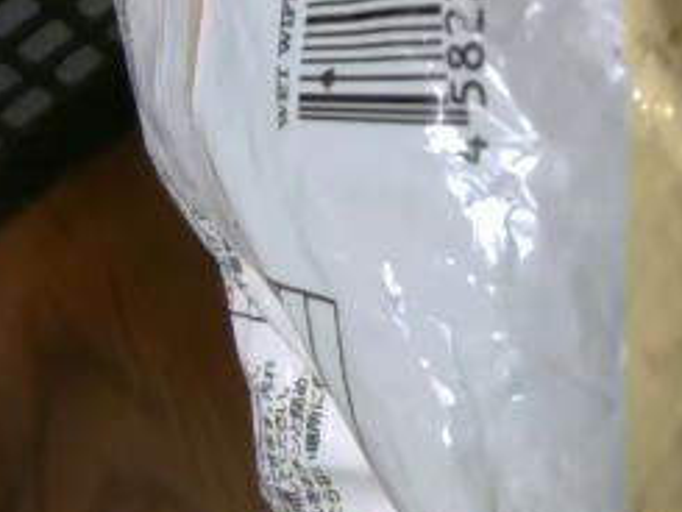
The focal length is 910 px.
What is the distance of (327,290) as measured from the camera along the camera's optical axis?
0.08m

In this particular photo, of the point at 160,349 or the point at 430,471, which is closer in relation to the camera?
the point at 430,471

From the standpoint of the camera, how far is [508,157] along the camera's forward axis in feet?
0.22

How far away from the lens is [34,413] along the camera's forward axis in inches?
18.48

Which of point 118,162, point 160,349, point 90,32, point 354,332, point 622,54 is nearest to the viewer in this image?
point 622,54

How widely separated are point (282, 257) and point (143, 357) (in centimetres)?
37.1

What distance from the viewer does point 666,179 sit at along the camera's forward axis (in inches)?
2.37

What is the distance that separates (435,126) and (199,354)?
0.37 metres

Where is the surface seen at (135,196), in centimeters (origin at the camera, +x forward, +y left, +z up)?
(50.7, 10.6, 3.3)

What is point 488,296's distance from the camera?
0.07 m

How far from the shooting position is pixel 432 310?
0.239 ft

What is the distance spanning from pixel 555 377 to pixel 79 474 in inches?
15.68

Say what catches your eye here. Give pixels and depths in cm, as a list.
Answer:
- bag (541, 185): 6.5 cm

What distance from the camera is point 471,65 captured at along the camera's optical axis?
0.07 m

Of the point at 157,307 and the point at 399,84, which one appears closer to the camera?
the point at 399,84

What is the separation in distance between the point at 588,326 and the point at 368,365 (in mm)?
22

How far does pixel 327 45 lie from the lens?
8.0cm

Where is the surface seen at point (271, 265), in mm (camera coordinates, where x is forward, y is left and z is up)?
(89, 6, -1)
